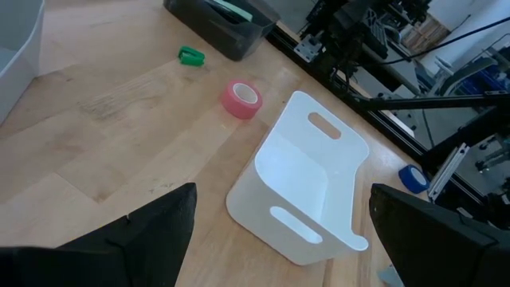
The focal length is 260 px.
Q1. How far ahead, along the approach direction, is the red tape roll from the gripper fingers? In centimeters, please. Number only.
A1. 28.3

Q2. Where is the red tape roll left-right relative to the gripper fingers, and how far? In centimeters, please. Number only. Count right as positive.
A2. -3.4

